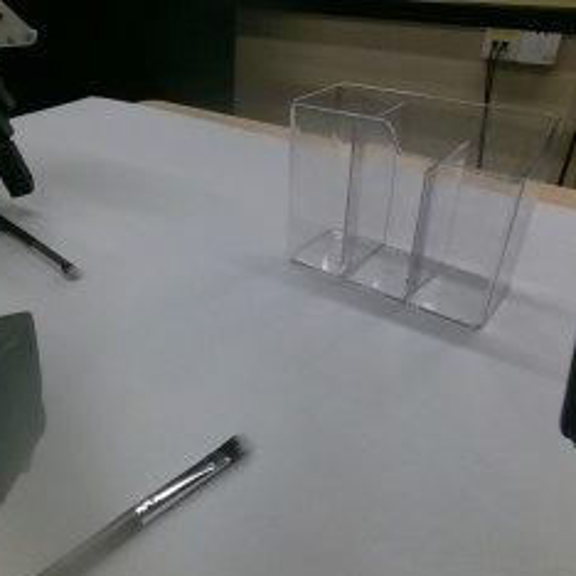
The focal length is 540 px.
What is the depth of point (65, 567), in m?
0.179
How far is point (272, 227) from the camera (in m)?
0.387
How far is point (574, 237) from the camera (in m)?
0.371
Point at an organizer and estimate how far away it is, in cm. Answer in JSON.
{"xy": [417, 166], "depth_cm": 26.2}
